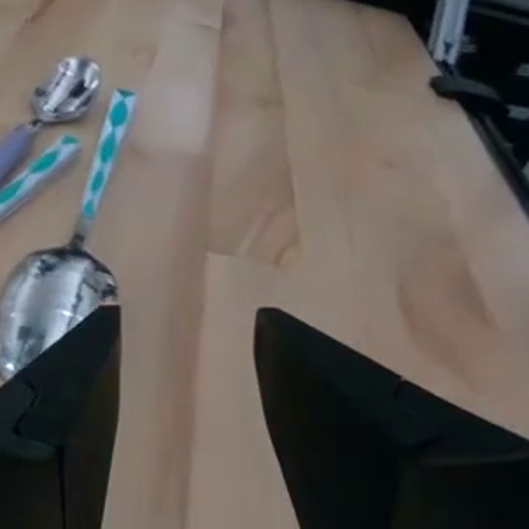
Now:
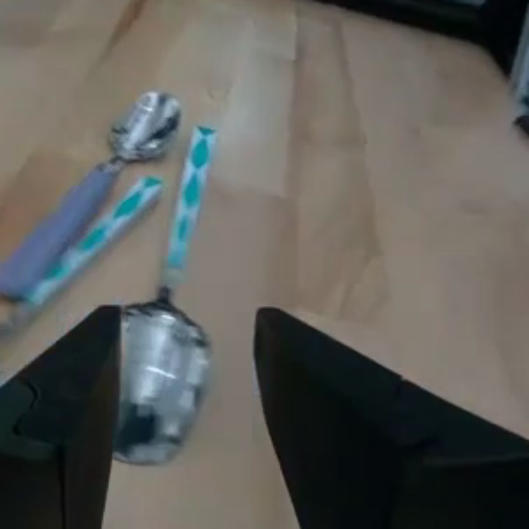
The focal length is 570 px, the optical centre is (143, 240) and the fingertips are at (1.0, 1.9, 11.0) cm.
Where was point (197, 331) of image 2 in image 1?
[109, 277]
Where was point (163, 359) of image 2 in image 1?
[74, 302]
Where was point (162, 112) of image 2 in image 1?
[82, 76]
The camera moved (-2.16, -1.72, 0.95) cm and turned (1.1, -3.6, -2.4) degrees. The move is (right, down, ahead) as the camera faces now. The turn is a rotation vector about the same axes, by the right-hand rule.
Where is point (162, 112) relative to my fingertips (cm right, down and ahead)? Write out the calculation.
Same point in image 1: (82, 76)
Lens distortion: small
Corrected for the turn = (82, 76) rotated by (-1.1, 3.6, 2.4) degrees = (125, 87)
Disparity in x = 125 - 162 = -37 px
Pixels from centre = 125 - 143 = -18 px
Depth = (focal length · move right - pixels from centre · move ahead) / disparity = (570 · (-2.16) - (-18) · 0.95) / (-37) = (-1231.2 - (-17.1)) / (-37) = -1214.1 / (-37) = 32.8 cm
Right of the camera = (x - centre x) · depth / focal length = (162 - 143) · 32.8 / 570 = 1.1 cm
Down from the camera = (y - centre y) · depth / focal length = (112 - 240) · 32.8 / 570 = -7.4 cm
From the fingertips = (right, down, depth) - fingertips = (1.1, -7.4, 32.8) - (1.0, 1.9, 11.0) = (0.1, -9.3, 21.8) cm
Is that point where the fingertips would close? no
